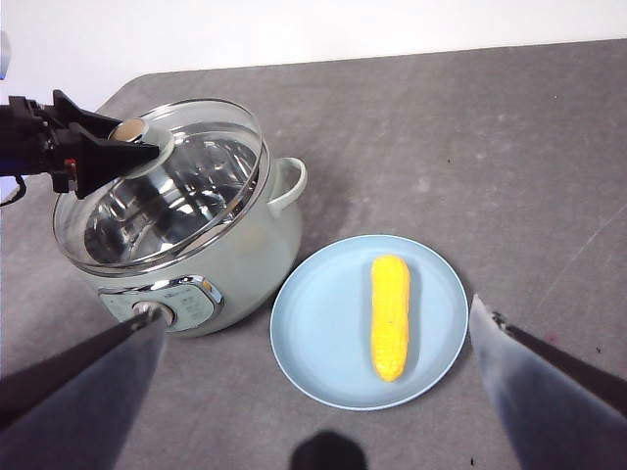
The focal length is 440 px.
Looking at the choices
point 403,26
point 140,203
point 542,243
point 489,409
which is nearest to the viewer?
point 489,409

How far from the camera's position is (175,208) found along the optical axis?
1.822 ft

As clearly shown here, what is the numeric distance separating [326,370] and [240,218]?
169mm

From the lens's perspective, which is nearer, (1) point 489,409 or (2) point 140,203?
(1) point 489,409

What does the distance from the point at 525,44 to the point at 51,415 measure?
0.818 metres

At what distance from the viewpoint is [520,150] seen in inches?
22.25

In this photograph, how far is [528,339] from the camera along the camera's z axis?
110 millimetres

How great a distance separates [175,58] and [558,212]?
83.9 centimetres

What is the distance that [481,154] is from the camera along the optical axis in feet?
1.902

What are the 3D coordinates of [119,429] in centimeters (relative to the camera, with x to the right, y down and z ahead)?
(-4.7, 4.6, 10.4)

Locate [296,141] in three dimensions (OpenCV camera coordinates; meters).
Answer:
(-0.040, -0.147, 0.706)

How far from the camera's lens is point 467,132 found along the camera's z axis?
61.5 cm

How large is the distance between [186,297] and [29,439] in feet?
1.153

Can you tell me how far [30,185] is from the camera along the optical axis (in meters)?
0.823

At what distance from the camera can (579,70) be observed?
0.637 meters

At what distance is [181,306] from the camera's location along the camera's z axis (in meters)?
0.425

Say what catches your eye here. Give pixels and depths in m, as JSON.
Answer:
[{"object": "plate", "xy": [323, 334], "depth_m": 0.456}, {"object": "lid", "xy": [197, 187], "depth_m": 0.559}, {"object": "cob", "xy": [391, 315], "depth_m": 0.415}]

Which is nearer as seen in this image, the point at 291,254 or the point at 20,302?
the point at 291,254
